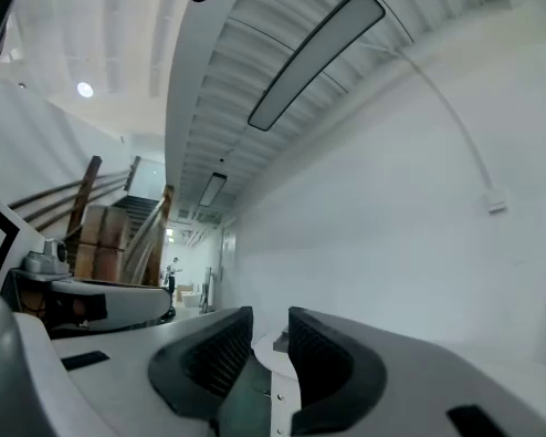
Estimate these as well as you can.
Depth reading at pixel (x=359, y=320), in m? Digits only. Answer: 0.85
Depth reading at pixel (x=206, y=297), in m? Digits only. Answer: 3.57
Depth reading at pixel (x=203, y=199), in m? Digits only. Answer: 2.91
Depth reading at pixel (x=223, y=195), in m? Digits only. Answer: 3.61
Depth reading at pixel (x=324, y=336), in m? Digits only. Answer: 0.07
